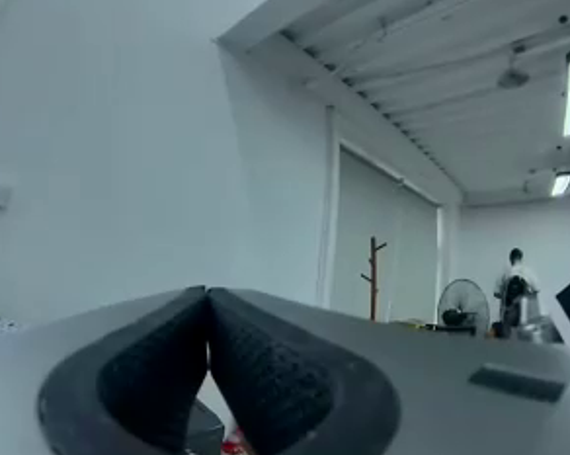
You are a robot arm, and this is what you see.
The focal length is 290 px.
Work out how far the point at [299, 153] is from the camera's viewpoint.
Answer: Around 219.3 cm.
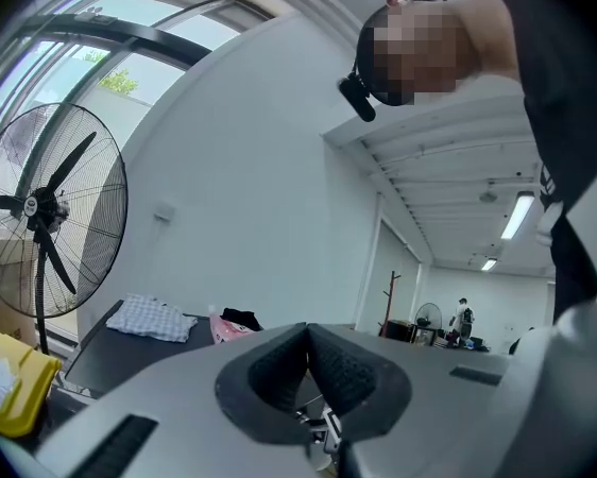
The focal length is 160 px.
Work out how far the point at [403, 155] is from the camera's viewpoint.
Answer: Around 168.0 cm.
